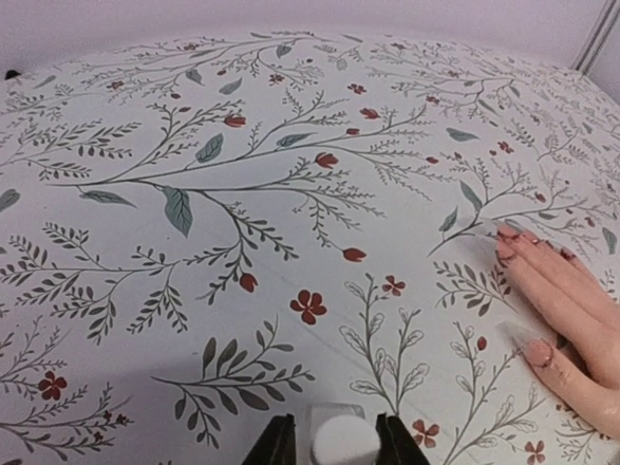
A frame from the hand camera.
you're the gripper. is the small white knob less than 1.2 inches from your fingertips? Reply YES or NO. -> YES
